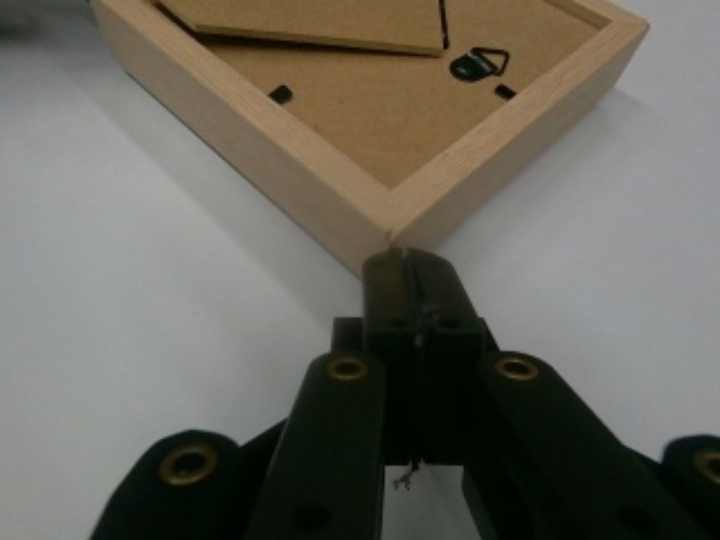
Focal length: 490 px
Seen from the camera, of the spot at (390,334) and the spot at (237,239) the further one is the spot at (237,239).
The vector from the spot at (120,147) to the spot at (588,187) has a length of 143 mm.
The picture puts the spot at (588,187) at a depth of 152 mm.
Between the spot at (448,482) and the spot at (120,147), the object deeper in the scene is the spot at (120,147).
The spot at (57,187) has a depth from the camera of 136 mm.
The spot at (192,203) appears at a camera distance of 137 mm.
